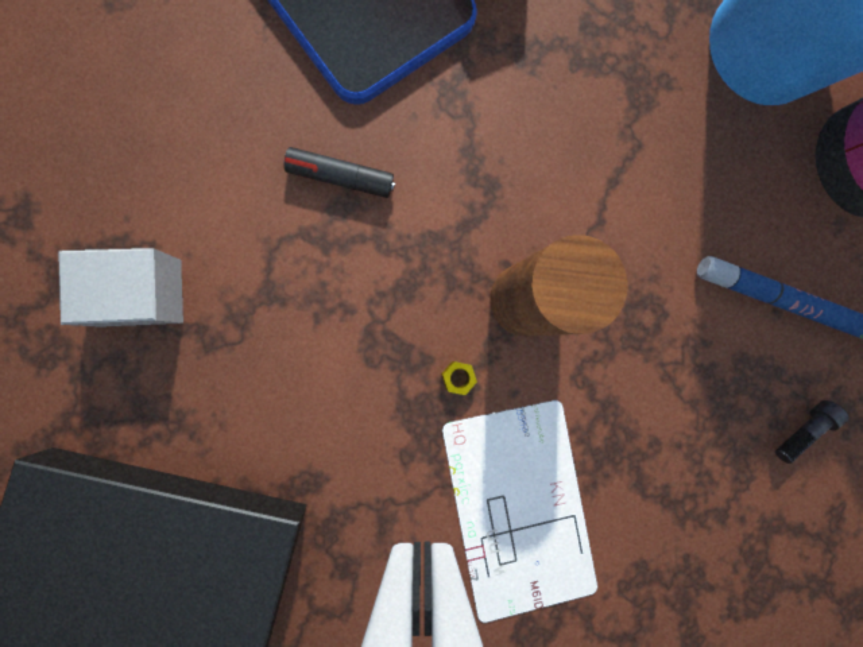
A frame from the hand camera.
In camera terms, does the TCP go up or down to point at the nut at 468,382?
Up.

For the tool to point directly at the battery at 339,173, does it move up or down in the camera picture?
Up.

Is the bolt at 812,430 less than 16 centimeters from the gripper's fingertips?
No.

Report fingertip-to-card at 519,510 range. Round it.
Roughly 10 centimeters.

